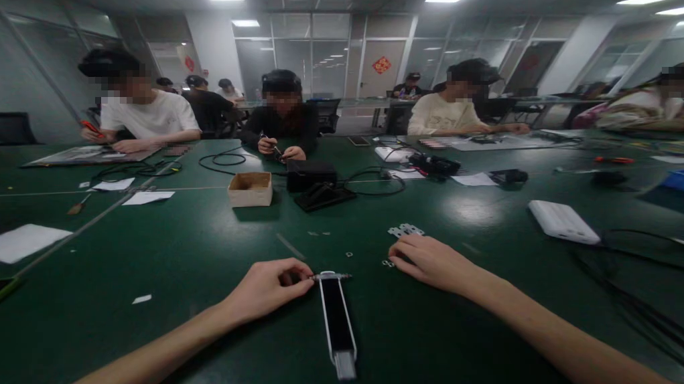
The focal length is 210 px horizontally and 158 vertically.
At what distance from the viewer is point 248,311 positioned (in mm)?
251

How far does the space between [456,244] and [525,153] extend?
0.86 meters

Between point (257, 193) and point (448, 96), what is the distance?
135.3 cm

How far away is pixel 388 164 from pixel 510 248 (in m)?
0.47

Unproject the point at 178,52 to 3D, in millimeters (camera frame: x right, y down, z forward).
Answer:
(-3883, -4443, 4214)

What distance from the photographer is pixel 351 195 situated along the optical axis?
1.888ft

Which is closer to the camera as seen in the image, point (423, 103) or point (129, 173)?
point (129, 173)

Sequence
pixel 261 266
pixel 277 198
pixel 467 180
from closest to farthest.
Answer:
pixel 261 266 → pixel 277 198 → pixel 467 180

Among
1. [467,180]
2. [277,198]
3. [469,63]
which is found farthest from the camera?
[469,63]

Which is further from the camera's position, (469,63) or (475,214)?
(469,63)

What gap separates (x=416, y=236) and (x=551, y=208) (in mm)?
370

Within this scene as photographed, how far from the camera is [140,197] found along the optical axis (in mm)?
513

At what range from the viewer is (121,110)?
0.92 meters

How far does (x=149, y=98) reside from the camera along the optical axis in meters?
0.88

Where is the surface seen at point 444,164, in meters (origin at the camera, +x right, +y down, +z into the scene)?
(0.348, -0.132, 0.801)

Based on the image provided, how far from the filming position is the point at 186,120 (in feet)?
3.27

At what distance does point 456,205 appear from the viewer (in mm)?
609

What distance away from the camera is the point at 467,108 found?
1466 millimetres

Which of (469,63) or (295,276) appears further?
(469,63)

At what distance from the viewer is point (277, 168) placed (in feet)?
2.60

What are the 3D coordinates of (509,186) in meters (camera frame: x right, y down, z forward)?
(0.492, -0.028, 0.729)

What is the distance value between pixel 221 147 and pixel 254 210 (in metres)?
0.62

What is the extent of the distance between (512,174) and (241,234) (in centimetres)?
80.0
